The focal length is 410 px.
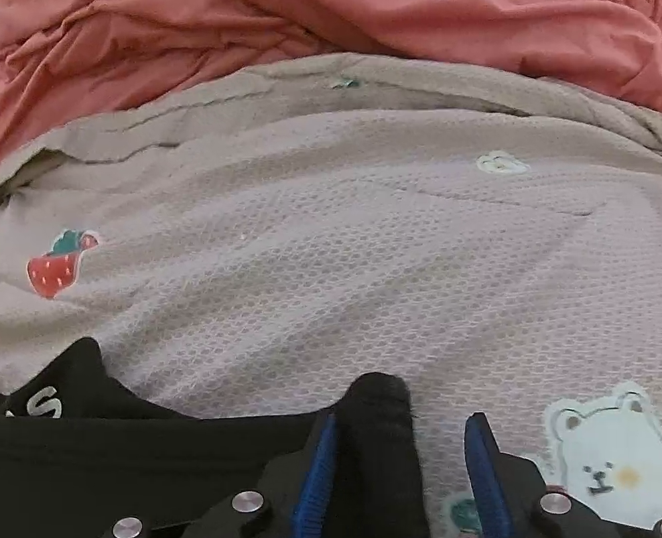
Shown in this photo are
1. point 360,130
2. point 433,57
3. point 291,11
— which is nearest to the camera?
point 360,130

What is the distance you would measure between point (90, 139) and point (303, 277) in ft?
0.907

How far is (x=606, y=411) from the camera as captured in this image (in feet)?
0.378

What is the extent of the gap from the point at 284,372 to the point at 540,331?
0.335 feet

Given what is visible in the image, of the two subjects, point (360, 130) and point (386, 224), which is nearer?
point (386, 224)

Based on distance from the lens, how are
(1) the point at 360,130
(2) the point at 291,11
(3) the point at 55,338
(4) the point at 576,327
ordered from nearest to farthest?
(4) the point at 576,327 → (3) the point at 55,338 → (1) the point at 360,130 → (2) the point at 291,11

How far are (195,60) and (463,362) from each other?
38.4 cm

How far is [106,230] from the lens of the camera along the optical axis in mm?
240

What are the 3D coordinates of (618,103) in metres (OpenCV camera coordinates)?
(0.209, -0.137, 0.240)

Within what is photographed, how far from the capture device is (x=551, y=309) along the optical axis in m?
0.152

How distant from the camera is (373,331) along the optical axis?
0.160 meters

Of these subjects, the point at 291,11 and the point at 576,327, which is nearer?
the point at 576,327

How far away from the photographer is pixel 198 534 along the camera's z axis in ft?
0.211

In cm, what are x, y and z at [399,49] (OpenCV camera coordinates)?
(4.6, -17.4, 28.9)

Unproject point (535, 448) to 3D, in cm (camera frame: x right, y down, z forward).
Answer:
(6.7, 5.9, 11.4)

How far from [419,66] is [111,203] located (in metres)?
0.236

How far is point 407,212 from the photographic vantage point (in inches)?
8.24

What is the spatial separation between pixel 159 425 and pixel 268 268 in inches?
3.46

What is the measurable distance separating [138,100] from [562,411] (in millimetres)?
433

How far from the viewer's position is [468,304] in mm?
162

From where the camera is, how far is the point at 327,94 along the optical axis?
28.1cm

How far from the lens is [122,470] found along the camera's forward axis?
0.121 metres

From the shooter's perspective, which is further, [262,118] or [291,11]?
[291,11]
